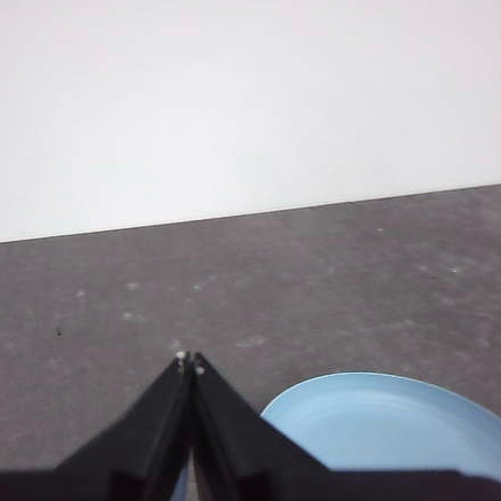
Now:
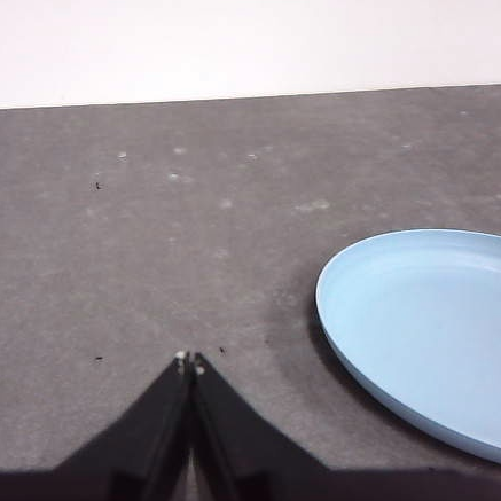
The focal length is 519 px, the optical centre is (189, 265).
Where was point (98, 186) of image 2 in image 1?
[58, 332]
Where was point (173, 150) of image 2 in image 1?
[127, 286]
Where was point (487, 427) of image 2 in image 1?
out of view
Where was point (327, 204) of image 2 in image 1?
[262, 339]
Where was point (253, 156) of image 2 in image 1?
[198, 288]
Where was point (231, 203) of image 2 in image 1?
[179, 343]
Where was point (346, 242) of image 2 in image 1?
[279, 383]
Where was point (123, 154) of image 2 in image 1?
[81, 293]
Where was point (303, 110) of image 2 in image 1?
[242, 233]
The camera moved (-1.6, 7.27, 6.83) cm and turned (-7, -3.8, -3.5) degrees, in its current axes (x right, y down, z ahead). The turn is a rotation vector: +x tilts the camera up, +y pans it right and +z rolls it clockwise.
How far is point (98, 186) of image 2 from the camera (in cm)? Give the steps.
Same point in image 1: (58, 332)
Lens distortion: small
Corrected for the turn = (58, 332) rotated by (7, 3.8, 3.5) degrees = (93, 261)
Shift in y = 261 − 186 = 75 px
Pixels from centre = 261 − 265 = -4 px
Depth = (focal length × move down − pixels from centre × move ahead) ÷ shift = (519 × 7.27 − (-4) × 6.83) ÷ 75 = (3773.13 − (-27.32)) ÷ 75 = 3800.45 ÷ 75 = 50.7 cm
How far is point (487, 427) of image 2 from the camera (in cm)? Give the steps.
Same point in image 1: out of view, so can't triangulate
Depth by eye ≈ 26.2 cm
